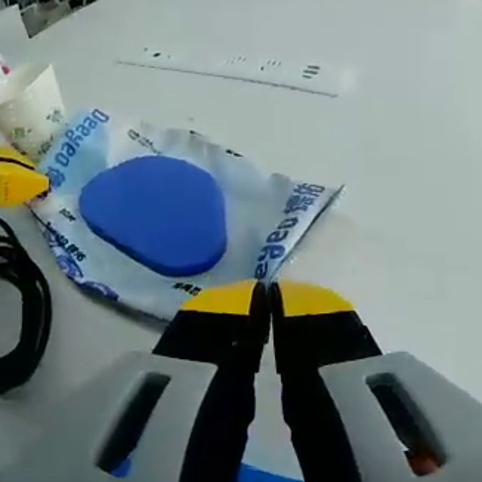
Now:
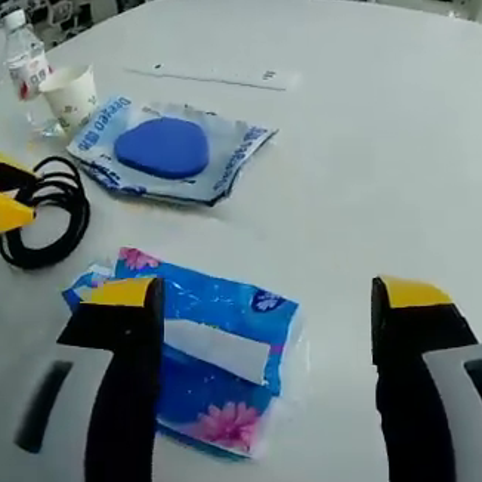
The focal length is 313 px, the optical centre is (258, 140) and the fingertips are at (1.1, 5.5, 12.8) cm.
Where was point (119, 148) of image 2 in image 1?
[84, 203]
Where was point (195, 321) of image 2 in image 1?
out of view
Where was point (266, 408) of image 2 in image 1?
out of view
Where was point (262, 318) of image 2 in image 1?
out of view
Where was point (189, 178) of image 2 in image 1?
[192, 280]
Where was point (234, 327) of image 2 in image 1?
out of view
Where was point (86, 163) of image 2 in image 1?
[41, 221]
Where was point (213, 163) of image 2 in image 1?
[234, 252]
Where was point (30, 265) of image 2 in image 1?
out of view
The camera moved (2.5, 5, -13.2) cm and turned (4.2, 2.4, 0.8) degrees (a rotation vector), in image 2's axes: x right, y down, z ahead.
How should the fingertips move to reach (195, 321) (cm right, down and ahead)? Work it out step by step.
Same point in image 1: out of view, so can't triangulate
Estimated depth ≈ 15.7 cm
Right of the camera ≈ -3.7 cm
Down from the camera ≈ 10.5 cm
From the fingertips = (right, down, depth) - fingertips = (-3.7, 10.5, 15.7) - (1.1, 5.5, 12.8) = (-4.8, 5.0, 2.9) cm
Between the fingers? no
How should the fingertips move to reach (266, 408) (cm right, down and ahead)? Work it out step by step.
Same point in image 1: out of view, so can't triangulate
Estimated depth ≈ 10.4 cm
Right of the camera ≈ 0.3 cm
Down from the camera ≈ 12.3 cm
From the fingertips = (right, down, depth) - fingertips = (0.3, 12.3, 10.4) - (1.1, 5.5, 12.8) = (-0.8, 6.8, -2.4) cm
Between the fingers? no
